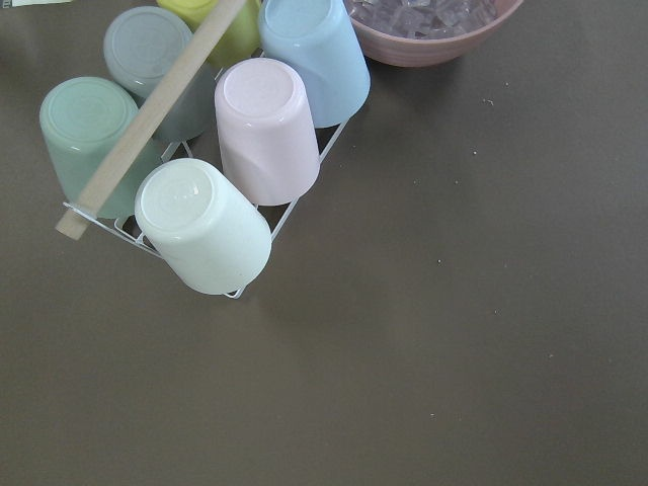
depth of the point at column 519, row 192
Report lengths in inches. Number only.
17.4
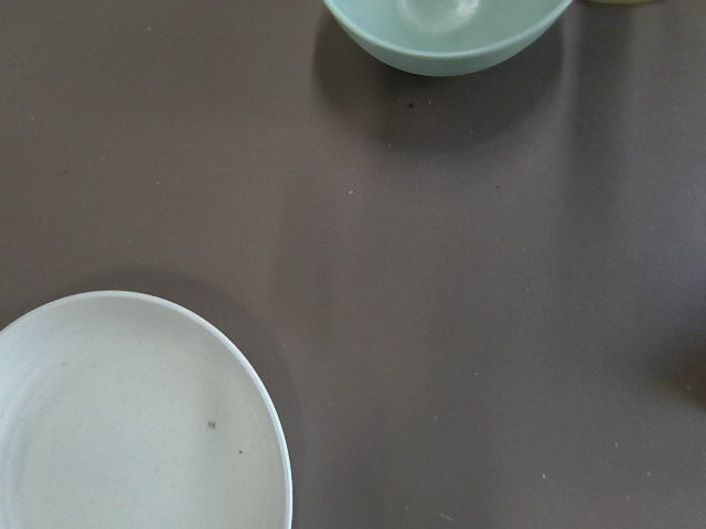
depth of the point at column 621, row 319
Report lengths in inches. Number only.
9.9
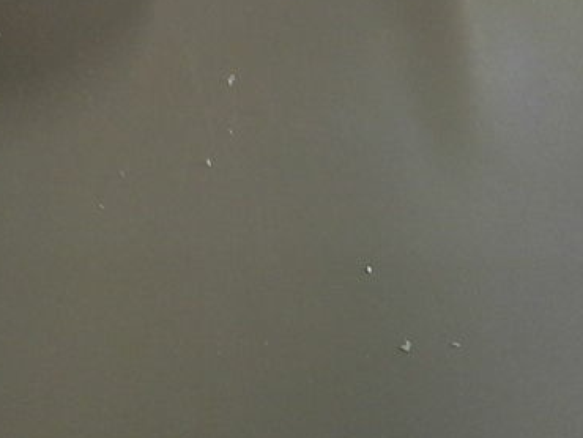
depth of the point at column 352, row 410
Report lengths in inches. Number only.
15.3
